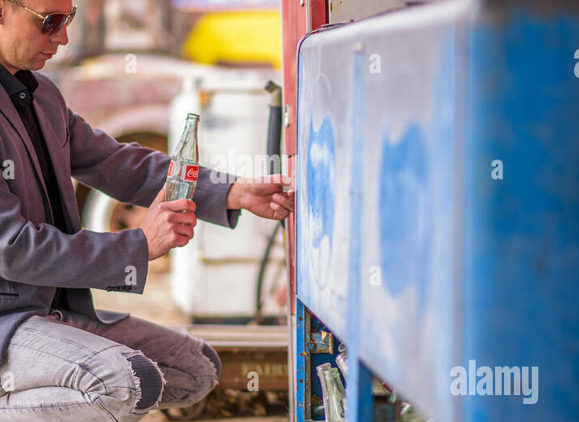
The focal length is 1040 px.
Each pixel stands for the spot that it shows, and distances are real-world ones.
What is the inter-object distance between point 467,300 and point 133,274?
1505mm

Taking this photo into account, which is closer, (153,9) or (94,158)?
(94,158)

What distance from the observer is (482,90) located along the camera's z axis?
1.73 meters

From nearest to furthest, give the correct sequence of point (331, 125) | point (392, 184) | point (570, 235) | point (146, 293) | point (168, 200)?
point (570, 235) → point (392, 184) → point (331, 125) → point (168, 200) → point (146, 293)

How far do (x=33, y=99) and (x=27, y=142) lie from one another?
22cm

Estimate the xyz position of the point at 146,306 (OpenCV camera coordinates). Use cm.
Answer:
(-100, 67, 724)

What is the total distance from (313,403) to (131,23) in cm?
567

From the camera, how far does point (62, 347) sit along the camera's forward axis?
3.02 metres

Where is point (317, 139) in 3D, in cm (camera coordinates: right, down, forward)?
(8, -21, 300)

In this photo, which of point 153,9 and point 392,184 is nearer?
point 392,184

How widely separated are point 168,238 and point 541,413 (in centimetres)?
149

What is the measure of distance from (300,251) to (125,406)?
0.73m

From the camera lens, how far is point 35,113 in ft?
11.1

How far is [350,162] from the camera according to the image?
2518mm

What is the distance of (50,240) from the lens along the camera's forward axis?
9.76 feet

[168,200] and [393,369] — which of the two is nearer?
[393,369]

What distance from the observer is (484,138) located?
68.4 inches

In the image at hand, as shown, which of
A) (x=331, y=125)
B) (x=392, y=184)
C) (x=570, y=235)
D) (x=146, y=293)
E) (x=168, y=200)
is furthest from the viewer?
(x=146, y=293)

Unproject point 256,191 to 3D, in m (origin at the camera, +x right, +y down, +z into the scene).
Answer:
(-0.11, -0.07, 3.46)

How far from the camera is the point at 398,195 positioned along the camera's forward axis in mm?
2102

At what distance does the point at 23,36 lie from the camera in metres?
3.18

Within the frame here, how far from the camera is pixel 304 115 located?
10.5 feet

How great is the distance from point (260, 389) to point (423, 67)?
2.86 m
